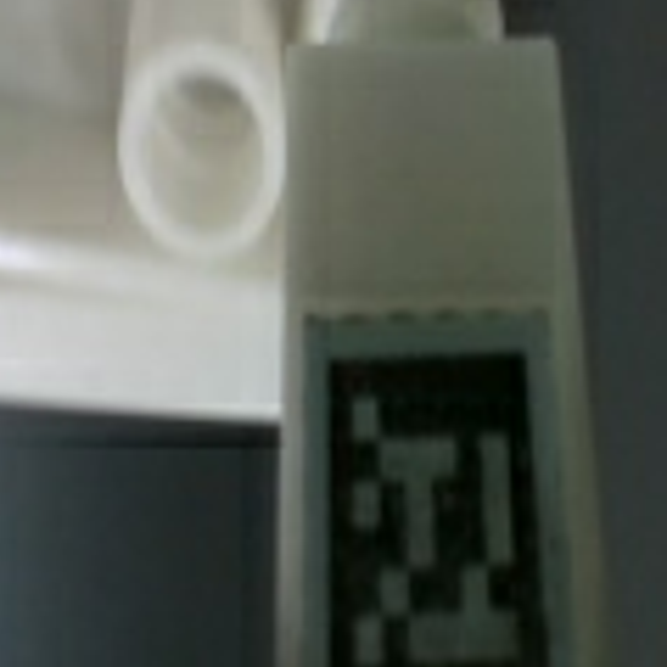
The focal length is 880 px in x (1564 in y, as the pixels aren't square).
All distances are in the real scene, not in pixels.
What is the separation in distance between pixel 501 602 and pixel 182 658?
0.234 meters

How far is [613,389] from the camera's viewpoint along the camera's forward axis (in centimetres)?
25.8

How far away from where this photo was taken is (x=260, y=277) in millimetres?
197

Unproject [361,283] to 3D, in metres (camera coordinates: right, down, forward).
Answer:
(0.003, -0.003, 0.084)

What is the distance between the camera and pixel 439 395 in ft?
0.266

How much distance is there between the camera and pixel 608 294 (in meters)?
0.242

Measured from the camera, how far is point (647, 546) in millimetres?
291

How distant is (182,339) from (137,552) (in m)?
0.084

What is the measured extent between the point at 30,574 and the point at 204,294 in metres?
0.108

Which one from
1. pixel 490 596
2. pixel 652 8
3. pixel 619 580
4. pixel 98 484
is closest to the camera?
pixel 490 596

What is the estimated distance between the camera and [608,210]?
230 mm

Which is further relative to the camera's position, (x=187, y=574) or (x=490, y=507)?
(x=187, y=574)

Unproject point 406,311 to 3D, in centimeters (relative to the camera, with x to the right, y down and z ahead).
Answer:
(0.7, -0.1, 8.3)

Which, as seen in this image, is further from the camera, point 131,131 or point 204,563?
point 204,563

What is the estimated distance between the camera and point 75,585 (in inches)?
10.89

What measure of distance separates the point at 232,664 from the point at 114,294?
0.124 m

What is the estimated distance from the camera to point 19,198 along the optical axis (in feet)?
0.661

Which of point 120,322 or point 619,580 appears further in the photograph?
point 619,580

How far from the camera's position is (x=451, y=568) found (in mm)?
78

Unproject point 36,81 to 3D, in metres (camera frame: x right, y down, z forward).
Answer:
(-0.066, -0.032, 0.200)

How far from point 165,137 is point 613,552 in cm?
17.6

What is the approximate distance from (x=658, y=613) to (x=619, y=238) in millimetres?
107

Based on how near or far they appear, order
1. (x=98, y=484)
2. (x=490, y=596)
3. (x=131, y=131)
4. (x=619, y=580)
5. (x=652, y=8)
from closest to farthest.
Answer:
(x=490, y=596) → (x=131, y=131) → (x=652, y=8) → (x=98, y=484) → (x=619, y=580)
